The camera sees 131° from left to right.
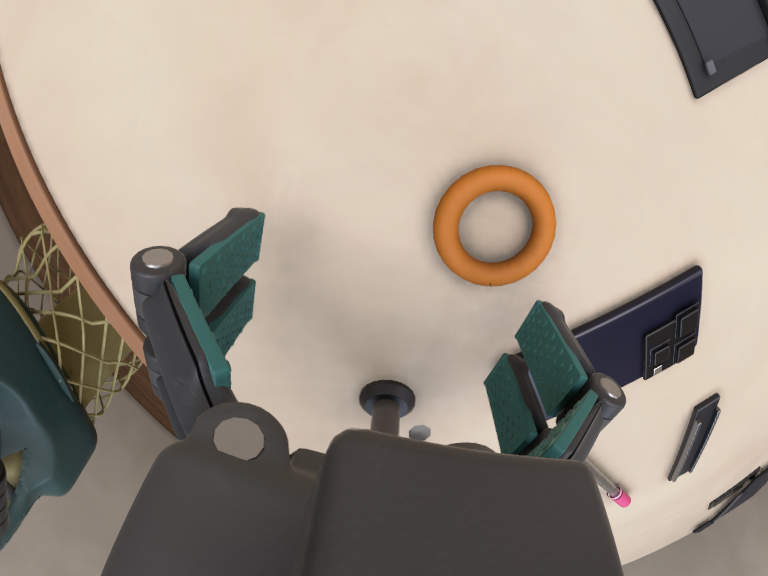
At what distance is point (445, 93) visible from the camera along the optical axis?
0.124 m

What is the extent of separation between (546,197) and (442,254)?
5.5 cm

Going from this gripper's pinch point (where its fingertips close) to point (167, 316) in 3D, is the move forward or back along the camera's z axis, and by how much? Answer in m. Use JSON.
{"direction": "back", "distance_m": 0.071}

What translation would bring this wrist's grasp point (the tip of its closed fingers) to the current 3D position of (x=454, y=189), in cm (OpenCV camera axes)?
(2.8, -5.1, 0.1)

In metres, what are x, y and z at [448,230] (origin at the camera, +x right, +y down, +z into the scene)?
(0.028, -0.025, 0.144)

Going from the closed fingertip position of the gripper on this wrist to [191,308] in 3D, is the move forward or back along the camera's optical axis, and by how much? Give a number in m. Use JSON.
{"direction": "back", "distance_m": 0.070}

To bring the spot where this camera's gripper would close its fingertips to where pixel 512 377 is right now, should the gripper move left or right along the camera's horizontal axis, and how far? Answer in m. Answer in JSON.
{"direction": "right", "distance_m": 0.052}

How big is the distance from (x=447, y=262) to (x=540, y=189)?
0.054m

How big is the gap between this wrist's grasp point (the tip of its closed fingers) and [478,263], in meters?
0.051

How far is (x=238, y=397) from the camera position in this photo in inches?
9.11

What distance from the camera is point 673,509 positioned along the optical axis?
38.8cm

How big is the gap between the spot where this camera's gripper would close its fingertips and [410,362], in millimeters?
74

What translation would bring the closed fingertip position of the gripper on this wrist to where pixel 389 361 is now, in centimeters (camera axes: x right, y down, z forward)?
(0.1, 3.6, 6.4)

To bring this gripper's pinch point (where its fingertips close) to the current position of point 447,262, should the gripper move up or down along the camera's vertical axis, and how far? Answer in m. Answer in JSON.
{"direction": "up", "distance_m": 0.021}

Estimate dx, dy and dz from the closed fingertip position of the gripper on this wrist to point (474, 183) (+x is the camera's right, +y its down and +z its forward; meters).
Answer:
(0.036, -0.052, -0.003)

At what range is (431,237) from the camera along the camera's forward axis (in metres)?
0.158

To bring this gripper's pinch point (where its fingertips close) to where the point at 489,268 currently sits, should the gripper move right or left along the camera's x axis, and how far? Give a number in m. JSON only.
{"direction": "right", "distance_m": 0.048}

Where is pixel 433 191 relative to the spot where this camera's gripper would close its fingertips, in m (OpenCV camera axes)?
(0.020, -0.052, 0.011)

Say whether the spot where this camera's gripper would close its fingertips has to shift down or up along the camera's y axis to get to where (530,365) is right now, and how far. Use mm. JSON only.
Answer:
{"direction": "down", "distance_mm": 21}

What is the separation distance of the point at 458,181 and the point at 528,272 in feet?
0.183
